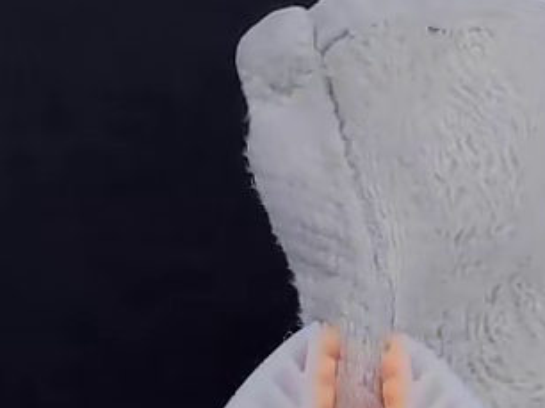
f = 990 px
Which is the more distant of the spot at (x=414, y=212) and the spot at (x=196, y=243)? Answer in a sentence. Answer: Of the two, the spot at (x=414, y=212) and the spot at (x=196, y=243), the farther is the spot at (x=196, y=243).
Is the spot at (x=164, y=214) more distant from the camera than 9 centimetres? (Y/N) Answer: Y
How far off is the spot at (x=332, y=91) from whoever took this picture, in cm? Answer in a sentence. Answer: From the lens, the spot at (x=332, y=91) is about 15.2 centimetres away.
From the camera's point of view, how much farther is the spot at (x=166, y=15) than the spot at (x=289, y=287), in cm? Answer in a sentence. Answer: From the viewpoint, the spot at (x=166, y=15) is farther than the spot at (x=289, y=287) by approximately 3.4 centimetres.
Camera-to-spot at (x=540, y=243) range, in cm? Answer in a sentence. Answer: From the viewpoint of this photo, the spot at (x=540, y=243) is 14.6 centimetres away.
what is distance between the spot at (x=332, y=91) and the spot at (x=166, y=15)
Report lengths in cm. Answer in a sentence. Answer: The distance of the spot at (x=332, y=91) from the spot at (x=166, y=15) is about 6.7 centimetres.
